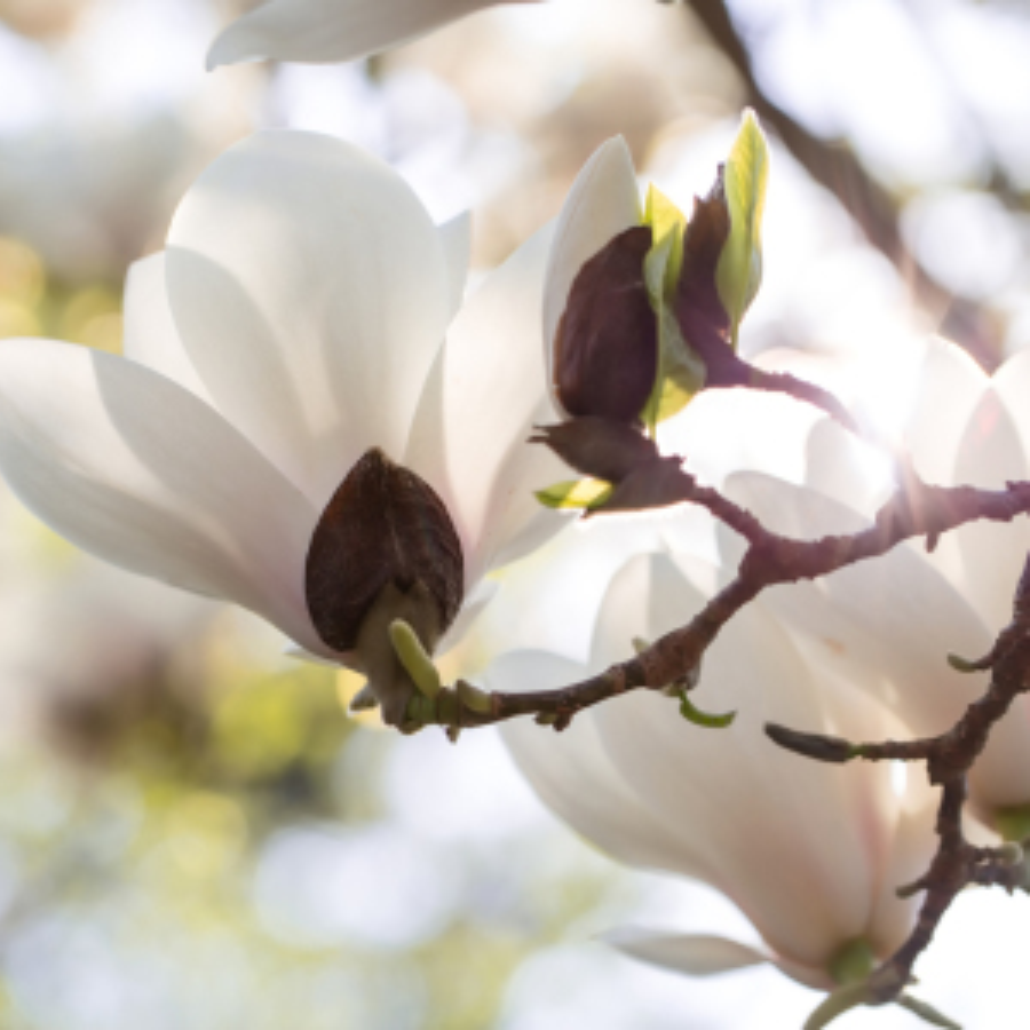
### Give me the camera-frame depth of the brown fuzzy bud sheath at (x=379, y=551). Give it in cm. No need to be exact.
29

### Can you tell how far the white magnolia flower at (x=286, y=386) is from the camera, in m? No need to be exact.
0.30

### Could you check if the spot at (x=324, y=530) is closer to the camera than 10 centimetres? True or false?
False

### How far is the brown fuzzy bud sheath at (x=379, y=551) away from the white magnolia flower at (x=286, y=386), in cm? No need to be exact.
3

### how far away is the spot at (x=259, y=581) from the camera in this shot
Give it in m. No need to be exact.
0.30

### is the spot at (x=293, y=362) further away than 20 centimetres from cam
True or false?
True

